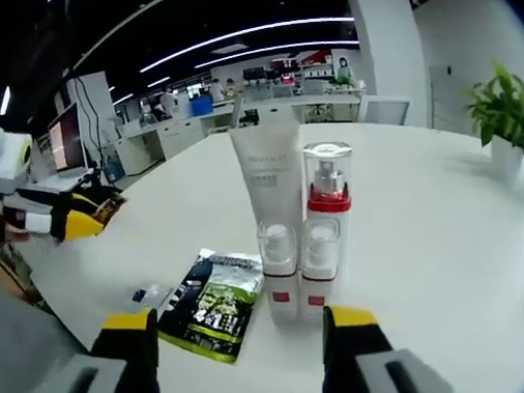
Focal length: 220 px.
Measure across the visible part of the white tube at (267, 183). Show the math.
Actual span ≈ 4.8 cm
Endpoints: (246, 185), (301, 181)
Span in the image = sqrt((301 - 246)^2 + (185 - 181)^2) = 55 px
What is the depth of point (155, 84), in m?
4.869
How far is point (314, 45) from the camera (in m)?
3.843
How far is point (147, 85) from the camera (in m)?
4.815
